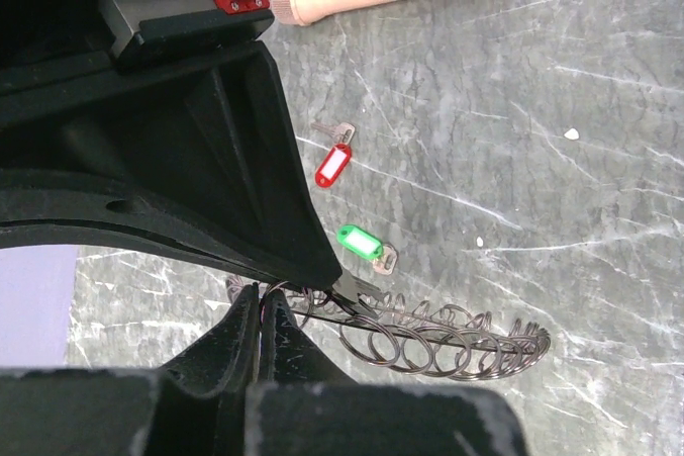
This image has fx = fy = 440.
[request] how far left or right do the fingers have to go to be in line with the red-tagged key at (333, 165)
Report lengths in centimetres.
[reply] right by 5.3 centimetres
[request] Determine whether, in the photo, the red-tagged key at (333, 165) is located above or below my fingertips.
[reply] above
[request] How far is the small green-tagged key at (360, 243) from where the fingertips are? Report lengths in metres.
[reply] 0.277 metres
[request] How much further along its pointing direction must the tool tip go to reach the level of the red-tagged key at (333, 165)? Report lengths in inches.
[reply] 10.4 inches
